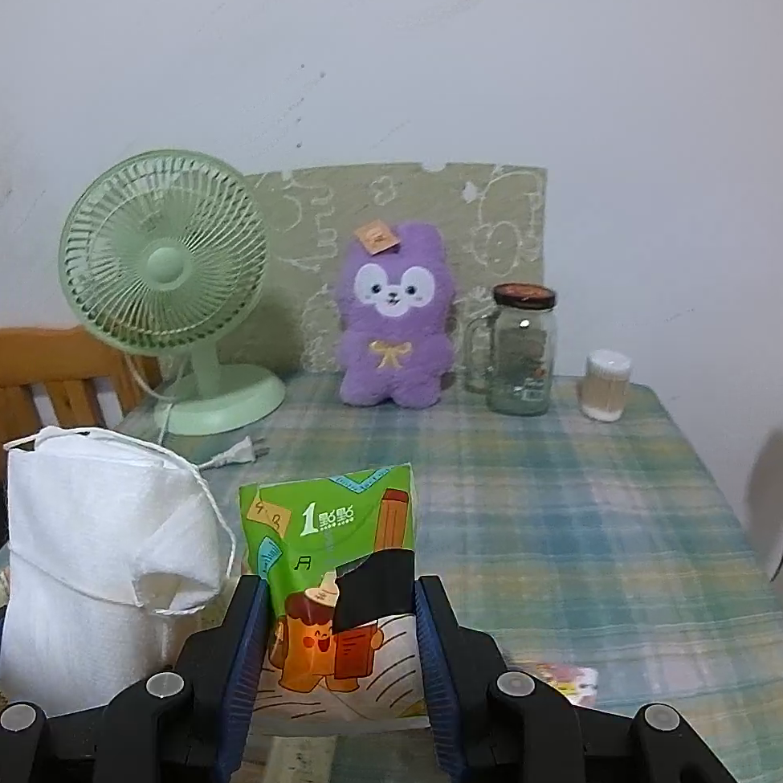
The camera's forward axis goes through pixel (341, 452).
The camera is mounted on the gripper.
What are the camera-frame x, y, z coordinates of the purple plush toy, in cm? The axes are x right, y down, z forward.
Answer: [6.4, -15.8, 53.3]
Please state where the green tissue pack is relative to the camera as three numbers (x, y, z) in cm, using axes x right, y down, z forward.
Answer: [-0.1, 3.2, 11.8]
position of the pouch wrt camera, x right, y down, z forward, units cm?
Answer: [-5.3, 2.0, 10.0]
